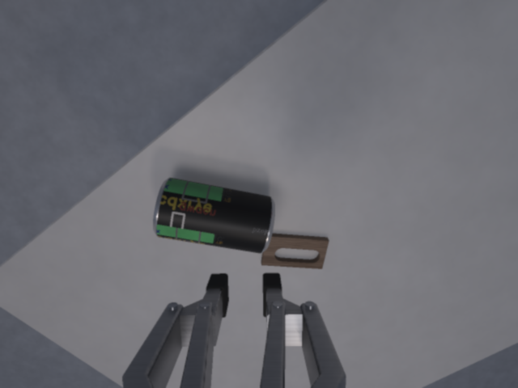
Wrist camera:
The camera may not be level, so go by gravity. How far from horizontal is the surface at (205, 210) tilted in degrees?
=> 34
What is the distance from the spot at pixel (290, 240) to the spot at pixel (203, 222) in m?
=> 0.128
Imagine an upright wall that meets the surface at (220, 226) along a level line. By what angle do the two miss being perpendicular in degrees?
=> 10
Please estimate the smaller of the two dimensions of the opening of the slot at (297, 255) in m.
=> 0.021
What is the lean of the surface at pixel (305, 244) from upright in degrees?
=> 90
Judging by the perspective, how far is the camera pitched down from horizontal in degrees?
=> 67
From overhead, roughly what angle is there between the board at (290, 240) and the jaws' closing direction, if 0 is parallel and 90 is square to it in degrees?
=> 7
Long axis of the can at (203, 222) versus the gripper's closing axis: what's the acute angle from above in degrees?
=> 14
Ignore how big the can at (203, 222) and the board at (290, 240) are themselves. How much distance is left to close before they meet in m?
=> 0.010
